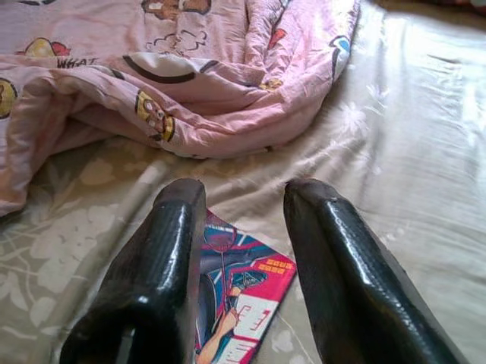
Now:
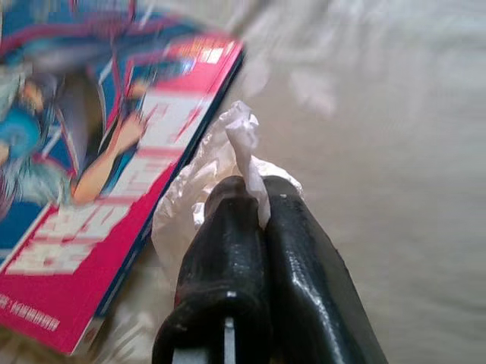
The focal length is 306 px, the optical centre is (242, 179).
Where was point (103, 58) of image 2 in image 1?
[217, 267]
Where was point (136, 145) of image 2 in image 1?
[232, 332]
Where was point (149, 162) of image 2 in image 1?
[239, 345]
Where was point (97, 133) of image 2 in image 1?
[211, 319]
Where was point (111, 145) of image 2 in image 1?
[218, 330]
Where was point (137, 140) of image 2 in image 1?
[232, 329]
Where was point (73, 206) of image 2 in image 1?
out of view
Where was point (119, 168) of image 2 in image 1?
[222, 347]
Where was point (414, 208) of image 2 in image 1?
out of view
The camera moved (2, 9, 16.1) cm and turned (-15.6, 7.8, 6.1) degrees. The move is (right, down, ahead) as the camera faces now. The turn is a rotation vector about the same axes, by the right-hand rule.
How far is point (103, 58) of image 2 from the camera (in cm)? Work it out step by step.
Same point in image 1: (217, 267)
Lens distortion: small
With the camera's turn undone = (217, 267) rotated by (15.6, -7.8, -6.1) degrees = (181, 186)
Shift in y = 186 − 58 = 128 px
Pixels from centre = 186 − 179 = 7 px
Depth = (focal length × move down − pixels from centre × move ahead) ÷ shift = (306 × 9 − 7 × 16.1) ÷ 128 = (2754 − 112.7) ÷ 128 = 2641.3 ÷ 128 = 20.6 cm
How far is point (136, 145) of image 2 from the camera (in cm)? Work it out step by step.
Same point in image 1: (232, 332)
Lens distortion: small
With the camera's turn undone = (232, 332) rotated by (15.6, -7.8, -6.1) degrees = (203, 242)
Shift in y = 242 − 145 = 97 px
Pixels from centre = 242 − 179 = 63 px
Depth = (focal length × move down − pixels from centre × move ahead) ÷ shift = (306 × 9 − 63 × 16.1) ÷ 97 = (2754 − 1014.3) ÷ 97 = 1739.7 ÷ 97 = 17.9 cm
